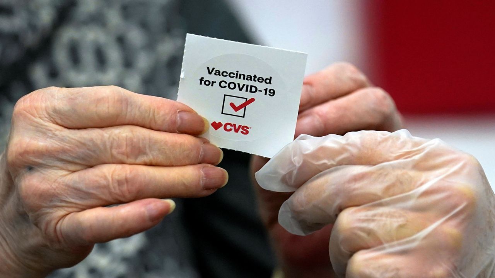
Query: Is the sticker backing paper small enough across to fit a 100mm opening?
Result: Yes.
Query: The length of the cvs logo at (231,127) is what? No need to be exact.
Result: 16mm.
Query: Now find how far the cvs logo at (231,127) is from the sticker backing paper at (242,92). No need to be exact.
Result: 16mm.
